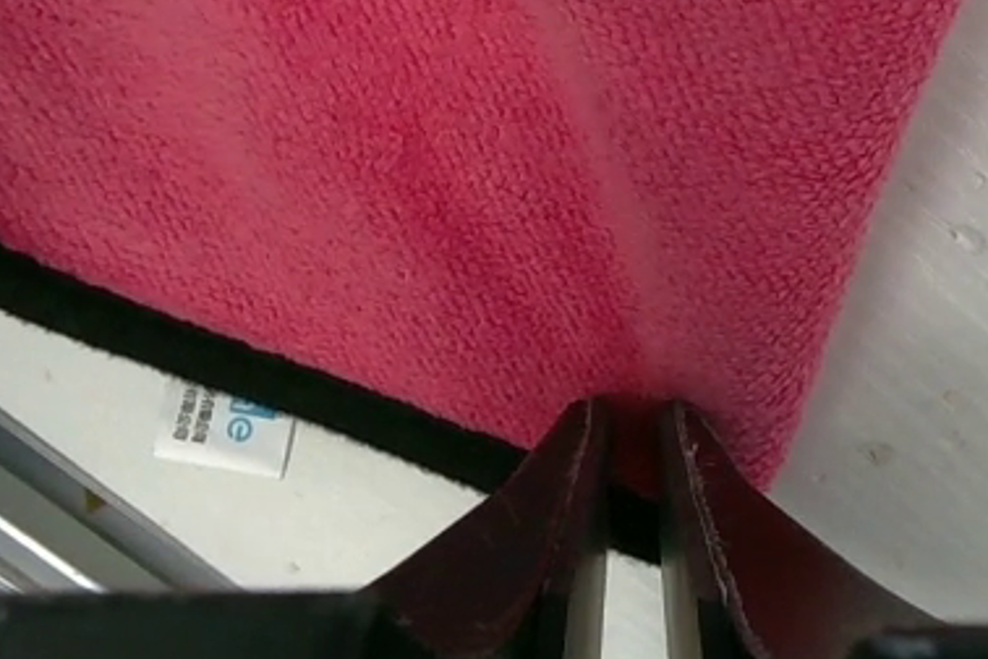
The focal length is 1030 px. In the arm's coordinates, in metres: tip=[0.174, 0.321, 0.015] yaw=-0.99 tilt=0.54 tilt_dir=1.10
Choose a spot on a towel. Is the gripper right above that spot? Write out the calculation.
Towel: at (414, 50)
Going straight down, the gripper lands at: (630, 425)
Gap right in the picture ≈ -0.026 m
Gap up in the picture ≈ 0.054 m
Picture right, in the arm's axes = (cos(yaw), sin(yaw)) = (cos(-0.99), sin(-0.99)) = (0.549, -0.836)
Picture up, in the arm's axes = (-sin(yaw), cos(yaw)) = (0.836, 0.549)
Move = gap right × picture right + gap up × picture up = -0.026 × (0.549, -0.836) + 0.054 × (0.836, 0.549) = (0.031, 0.051) m
Goal = tip + move = (0.174, 0.321) + (0.031, 0.051) = (0.205, 0.372) m
Length of the move = √(0.031² + 0.051²) = 0.060 m
Lined up (within 0.02 m)? 0.060 ≥ 0.02, so no
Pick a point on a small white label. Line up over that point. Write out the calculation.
Small white label: at (215, 430)
Going straight down, the gripper lands at: (630, 425)
Gap right in the picture ≈ -0.081 m
Gap up in the picture ≈ -0.019 m
Picture right, in the arm's axes = (cos(yaw), sin(yaw)) = (cos(-0.99), sin(-0.99)) = (0.549, -0.836)
Picture up, in the arm's axes = (-sin(yaw), cos(yaw)) = (0.836, 0.549)
Move = gap right × picture right + gap up × picture up = -0.081 × (0.549, -0.836) + (-0.019) × (0.836, 0.549) = (-0.060, 0.057) m
Goal = tip + move = (0.174, 0.321) + (-0.060, 0.057) = (0.114, 0.378) m
Length of the move = √((-0.060)² + 0.057²) = 0.083 m
Already lined up (within 0.02 m)? 0.083 ≥ 0.02, so no
